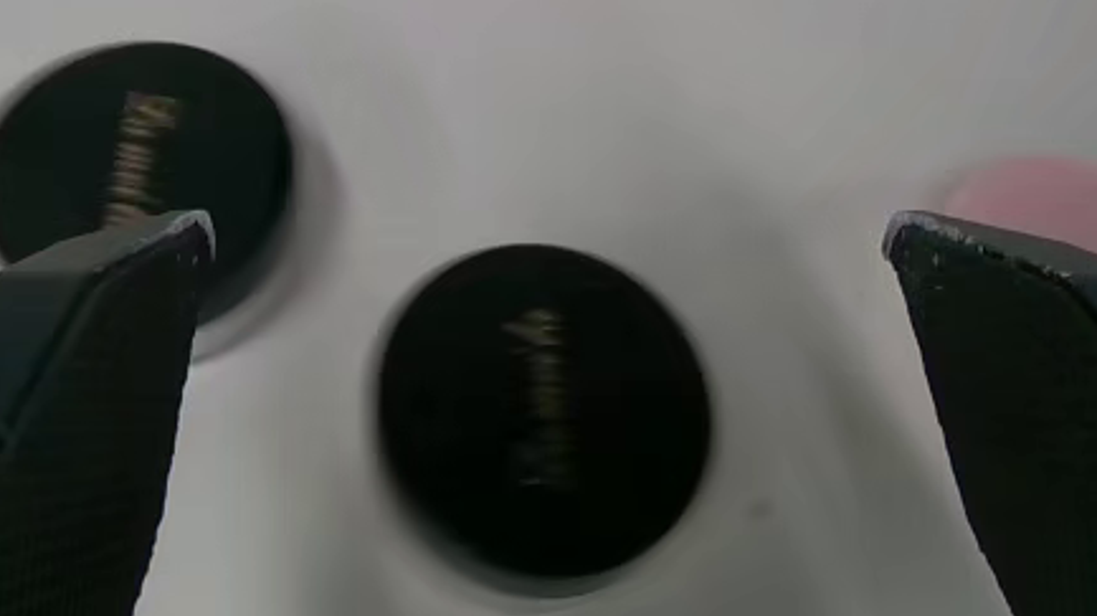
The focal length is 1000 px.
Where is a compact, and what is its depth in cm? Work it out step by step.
Location: (545, 409)
Edges: (440, 271), (638, 557)
Span in the image = √((638 - 440)² + (557 - 271)²) = 348 px
Actual span ≈ 5.1 cm
Distance = focal length × actual span / span in the image = 1000 × 5.1 / 348 = 14.7 cm
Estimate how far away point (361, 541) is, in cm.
15.0
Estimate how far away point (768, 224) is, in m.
0.197
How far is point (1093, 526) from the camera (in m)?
0.069
